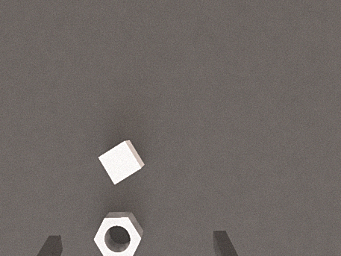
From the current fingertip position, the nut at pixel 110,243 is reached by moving 3.0 cm left, 8.7 cm down and 10.5 cm forward.
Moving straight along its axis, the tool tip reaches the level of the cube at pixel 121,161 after 11.2 cm.
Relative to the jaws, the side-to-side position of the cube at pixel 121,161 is 1.8 cm left.
